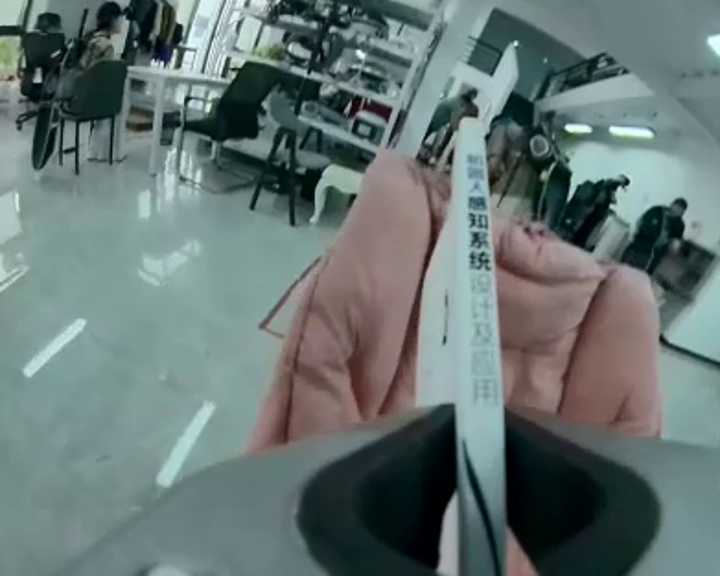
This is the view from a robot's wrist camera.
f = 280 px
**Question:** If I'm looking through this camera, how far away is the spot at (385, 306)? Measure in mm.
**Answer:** 378 mm

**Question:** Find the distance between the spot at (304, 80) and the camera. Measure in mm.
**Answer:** 2131 mm

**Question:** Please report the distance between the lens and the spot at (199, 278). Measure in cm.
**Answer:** 137.8 cm

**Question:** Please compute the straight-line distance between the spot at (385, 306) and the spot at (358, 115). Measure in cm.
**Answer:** 236.2 cm

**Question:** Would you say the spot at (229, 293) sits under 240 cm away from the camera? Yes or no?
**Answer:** yes

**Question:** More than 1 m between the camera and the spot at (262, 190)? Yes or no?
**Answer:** yes

